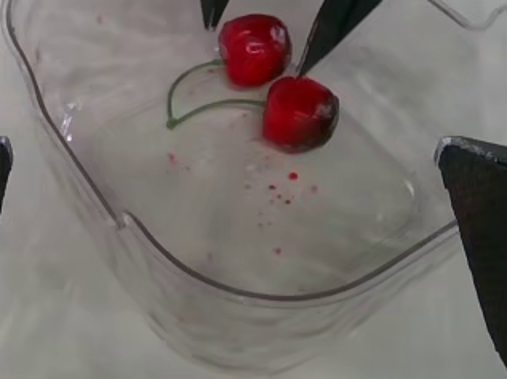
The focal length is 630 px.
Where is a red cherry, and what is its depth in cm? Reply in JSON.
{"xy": [253, 39], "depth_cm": 27.5}
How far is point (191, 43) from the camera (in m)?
0.29
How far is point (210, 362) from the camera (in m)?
0.20
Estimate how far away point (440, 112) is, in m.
0.28
